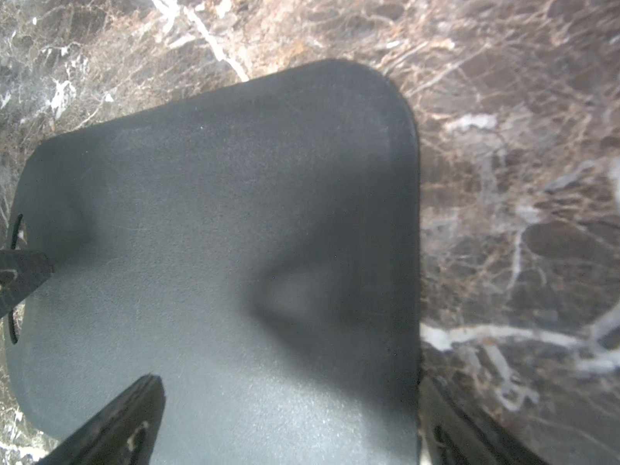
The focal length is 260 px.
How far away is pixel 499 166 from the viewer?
91 millimetres

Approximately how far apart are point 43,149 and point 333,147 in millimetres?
196

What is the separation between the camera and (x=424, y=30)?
97 millimetres

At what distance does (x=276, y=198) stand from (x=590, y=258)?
0.102 metres

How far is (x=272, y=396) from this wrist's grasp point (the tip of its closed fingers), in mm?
23

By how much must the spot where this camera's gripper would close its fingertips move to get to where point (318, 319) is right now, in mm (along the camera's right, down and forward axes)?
(11, -20, 10)

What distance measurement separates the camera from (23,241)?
16.7 centimetres

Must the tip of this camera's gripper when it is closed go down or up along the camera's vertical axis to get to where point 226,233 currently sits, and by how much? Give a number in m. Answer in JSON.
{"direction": "up", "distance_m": 0.052}

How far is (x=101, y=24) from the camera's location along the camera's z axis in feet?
0.476

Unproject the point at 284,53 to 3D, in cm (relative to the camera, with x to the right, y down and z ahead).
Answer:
(-1.2, -7.1, 11.2)

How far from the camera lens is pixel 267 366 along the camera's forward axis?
110 millimetres

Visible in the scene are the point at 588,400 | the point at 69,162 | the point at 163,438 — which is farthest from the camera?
the point at 69,162

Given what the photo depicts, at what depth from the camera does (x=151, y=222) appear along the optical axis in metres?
0.130

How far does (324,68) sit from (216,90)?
5.2 centimetres

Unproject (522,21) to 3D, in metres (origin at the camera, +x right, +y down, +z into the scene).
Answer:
(0.066, -0.062, 0.089)

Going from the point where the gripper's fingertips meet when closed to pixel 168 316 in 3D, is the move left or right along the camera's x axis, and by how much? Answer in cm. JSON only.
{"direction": "left", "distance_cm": 6.4}

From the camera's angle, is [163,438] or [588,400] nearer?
[588,400]

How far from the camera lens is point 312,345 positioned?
105 mm

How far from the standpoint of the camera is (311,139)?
10.7 centimetres

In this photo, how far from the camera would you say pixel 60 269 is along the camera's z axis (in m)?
0.151

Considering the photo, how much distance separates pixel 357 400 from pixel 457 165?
0.087m

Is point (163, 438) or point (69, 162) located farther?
point (69, 162)

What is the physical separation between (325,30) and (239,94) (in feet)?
0.142

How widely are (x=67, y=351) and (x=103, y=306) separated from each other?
0.046 metres

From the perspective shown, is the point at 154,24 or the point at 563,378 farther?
the point at 154,24

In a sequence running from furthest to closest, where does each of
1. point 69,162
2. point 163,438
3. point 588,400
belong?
point 69,162 > point 163,438 > point 588,400

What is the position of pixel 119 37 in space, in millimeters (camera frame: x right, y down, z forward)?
(-109, -104, 141)
